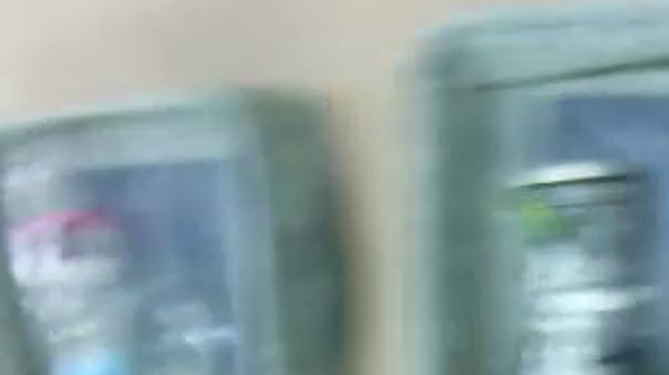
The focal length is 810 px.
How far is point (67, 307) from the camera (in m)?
0.492
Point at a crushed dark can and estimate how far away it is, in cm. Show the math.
Position in the image: (586, 296)
Opposite edges: (521, 300), (649, 296)
Span in pixels = sqrt((649 - 521)^2 + (300 - 296)^2) = 128 px
Physical span ≈ 6.2 cm
Depth = focal length * physical span / span in pixels = 810 * 6.2 / 128 = 39.2 cm
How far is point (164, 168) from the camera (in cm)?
49.3
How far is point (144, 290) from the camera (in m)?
0.520
